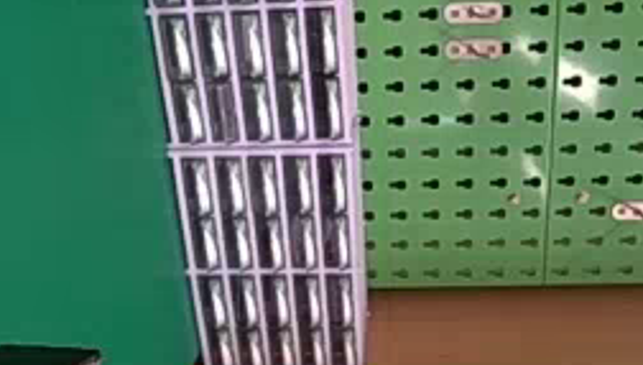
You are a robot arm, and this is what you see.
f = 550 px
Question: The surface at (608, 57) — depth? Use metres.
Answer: 0.716 m

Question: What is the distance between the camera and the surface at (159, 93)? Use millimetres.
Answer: 671 mm

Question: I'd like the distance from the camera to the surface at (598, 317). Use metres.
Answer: 0.800 m

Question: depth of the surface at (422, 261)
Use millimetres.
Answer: 870 mm

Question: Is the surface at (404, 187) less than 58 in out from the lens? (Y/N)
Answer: Y

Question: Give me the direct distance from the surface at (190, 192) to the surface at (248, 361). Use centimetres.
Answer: 25.9 cm

